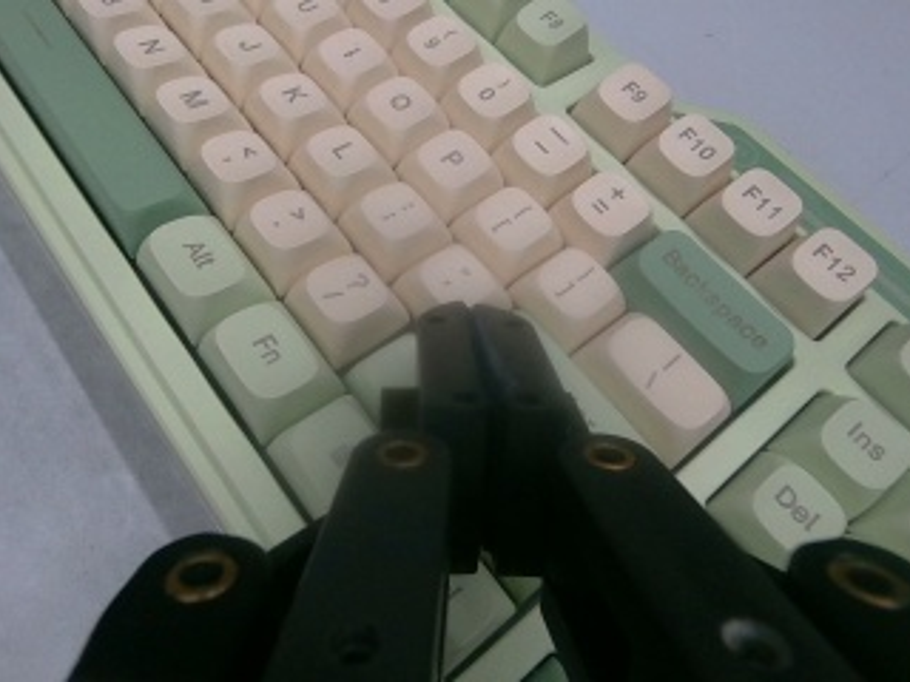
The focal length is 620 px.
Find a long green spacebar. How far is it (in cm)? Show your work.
Pixel: (126, 174)
Edge pixels: (46, 132), (114, 85)
Size in the image = sqrt((114 - 46)**2 + (132 - 85)**2) = 83 px
Physical size ~ 1.7 cm
Depth = focal length * physical size / size in the image = 620 * 1.7 / 83 = 12.7 cm
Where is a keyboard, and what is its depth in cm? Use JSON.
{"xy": [300, 169], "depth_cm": 13.0}
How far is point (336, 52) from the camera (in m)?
0.14
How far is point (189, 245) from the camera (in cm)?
11.5
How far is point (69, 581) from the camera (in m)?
0.11
